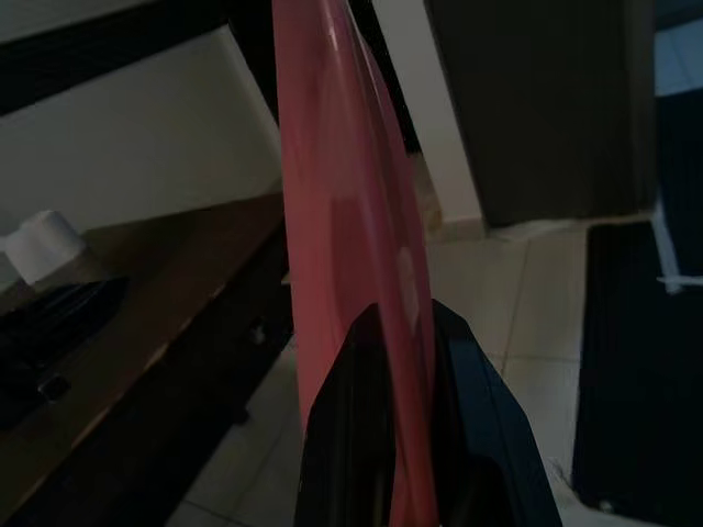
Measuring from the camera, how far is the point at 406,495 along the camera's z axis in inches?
2.57

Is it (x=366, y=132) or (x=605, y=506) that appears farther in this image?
(x=605, y=506)

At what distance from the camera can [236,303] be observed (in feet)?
1.746

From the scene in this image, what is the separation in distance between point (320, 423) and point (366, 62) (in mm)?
62

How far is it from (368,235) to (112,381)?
0.444m

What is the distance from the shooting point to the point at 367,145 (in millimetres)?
68

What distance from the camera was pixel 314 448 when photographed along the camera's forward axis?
67 mm

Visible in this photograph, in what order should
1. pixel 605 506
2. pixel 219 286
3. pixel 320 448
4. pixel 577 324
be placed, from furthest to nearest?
1. pixel 577 324
2. pixel 605 506
3. pixel 219 286
4. pixel 320 448

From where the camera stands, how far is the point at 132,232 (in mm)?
846

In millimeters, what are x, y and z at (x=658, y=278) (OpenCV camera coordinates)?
(739, 47, 1083)

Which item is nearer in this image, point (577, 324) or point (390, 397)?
point (390, 397)

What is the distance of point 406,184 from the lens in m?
0.087

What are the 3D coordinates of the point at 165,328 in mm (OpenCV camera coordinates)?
(-197, 74, 475)

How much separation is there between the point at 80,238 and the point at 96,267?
0.178 metres

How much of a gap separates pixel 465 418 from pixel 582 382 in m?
1.028

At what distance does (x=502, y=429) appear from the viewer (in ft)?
0.220

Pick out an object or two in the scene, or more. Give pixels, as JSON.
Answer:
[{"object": "plate", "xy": [352, 231]}]

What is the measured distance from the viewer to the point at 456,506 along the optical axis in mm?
62
